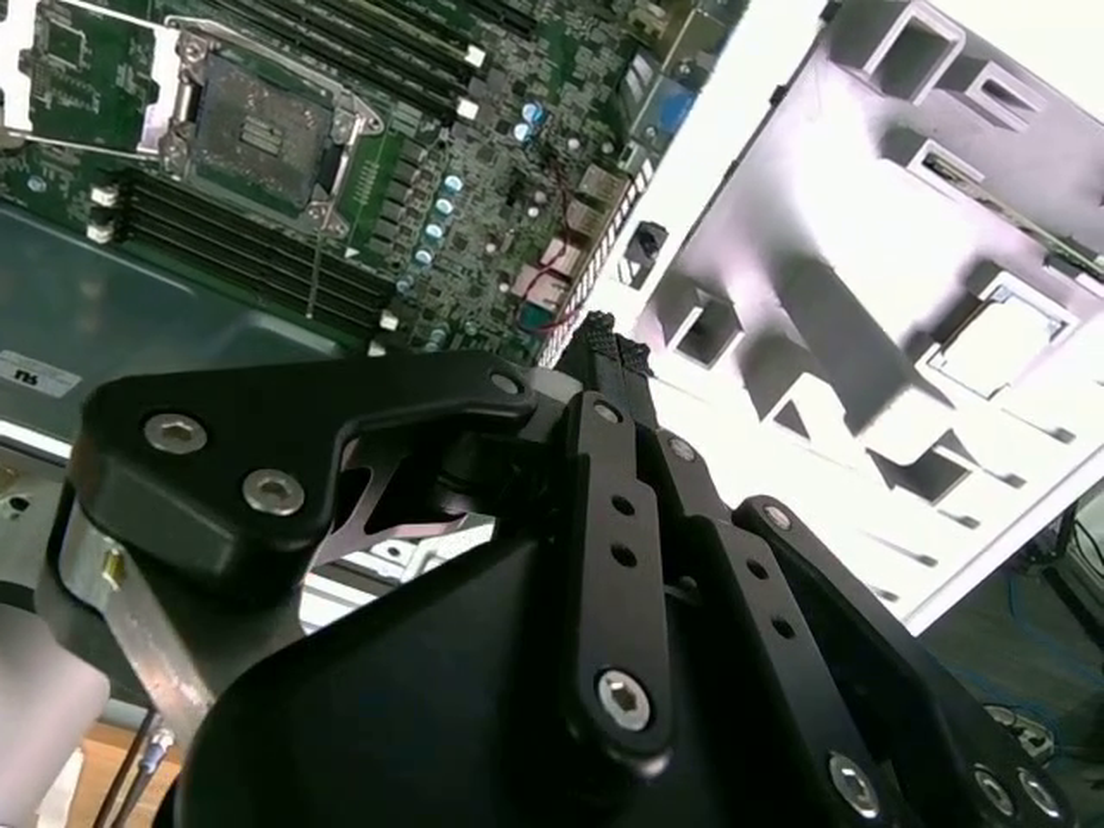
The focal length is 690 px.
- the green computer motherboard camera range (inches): 13.1
